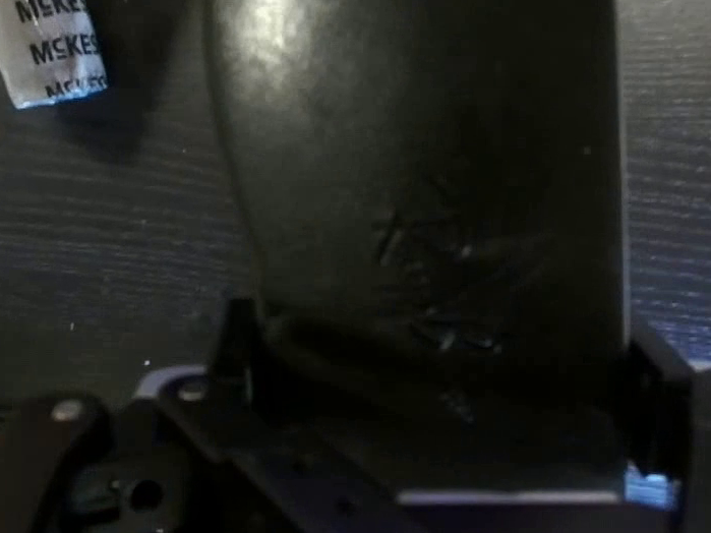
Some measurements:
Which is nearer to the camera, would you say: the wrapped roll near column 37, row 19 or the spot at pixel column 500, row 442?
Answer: spot at pixel column 500, row 442
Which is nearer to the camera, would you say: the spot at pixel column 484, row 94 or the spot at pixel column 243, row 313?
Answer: spot at pixel column 484, row 94
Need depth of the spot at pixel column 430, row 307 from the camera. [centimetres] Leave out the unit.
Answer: 13.6
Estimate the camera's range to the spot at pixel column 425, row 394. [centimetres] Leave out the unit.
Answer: 13.9
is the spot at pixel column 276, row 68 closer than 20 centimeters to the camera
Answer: yep
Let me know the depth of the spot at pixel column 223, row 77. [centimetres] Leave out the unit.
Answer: 12.8
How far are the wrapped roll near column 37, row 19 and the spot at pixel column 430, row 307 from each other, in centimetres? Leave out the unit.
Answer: 30.1
